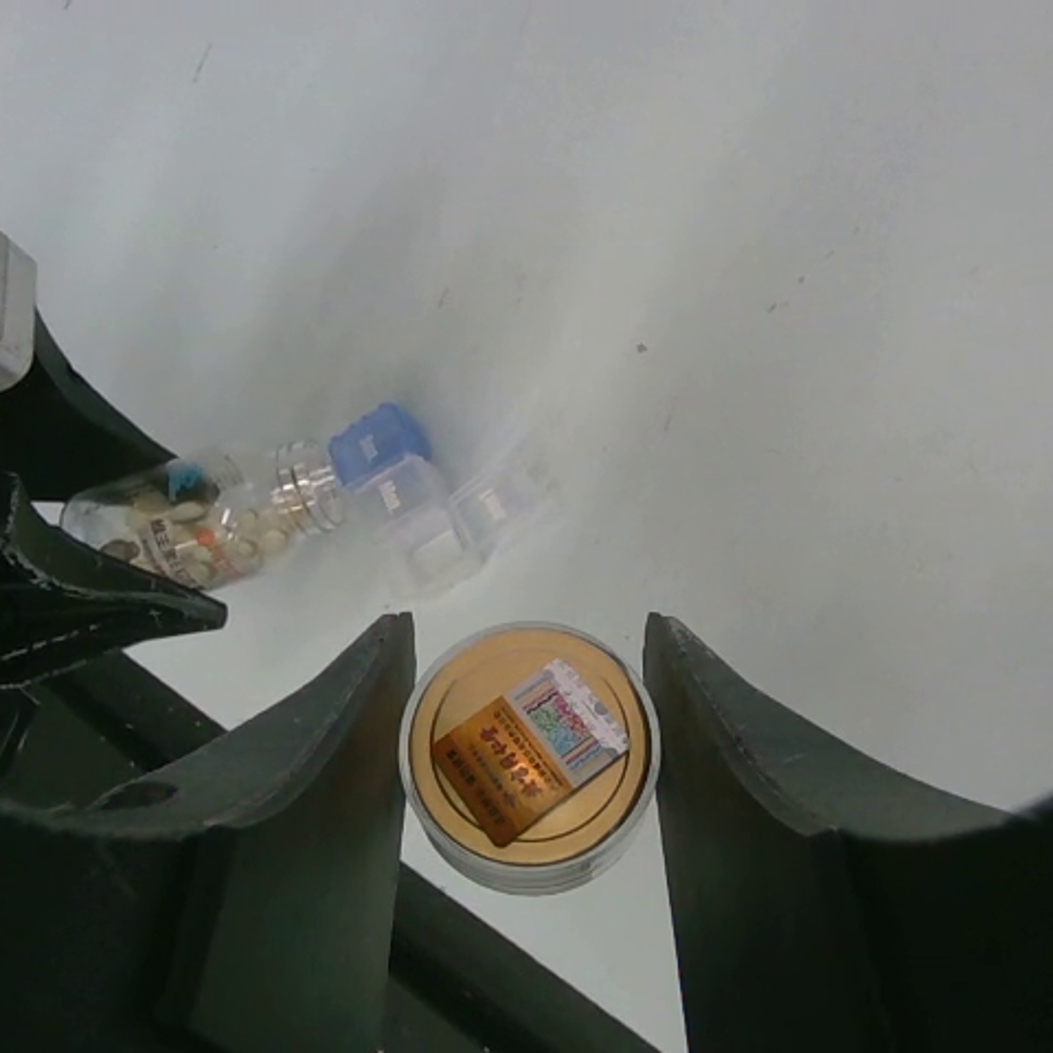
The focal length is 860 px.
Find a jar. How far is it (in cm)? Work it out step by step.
Pixel: (209, 516)
Edge pixels: (184, 459), (226, 581)
Size in the image = sqrt((226 - 184)^2 + (581 - 459)^2) = 129 px
Actual size: about 4.8 cm
Depth = focal length * actual size / size in the image = 860 * 4.8 / 129 = 32.0 cm
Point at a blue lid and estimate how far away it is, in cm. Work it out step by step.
Pixel: (385, 437)
Edge pixels: (365, 416), (386, 469)
Size in the image = sqrt((386 - 365)^2 + (469 - 416)^2) = 57 px
Actual size: about 2.7 cm
Depth = focal length * actual size / size in the image = 860 * 2.7 / 57 = 40.7 cm
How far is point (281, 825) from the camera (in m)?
0.069
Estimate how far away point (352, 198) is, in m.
0.437
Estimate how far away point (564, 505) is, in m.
0.369
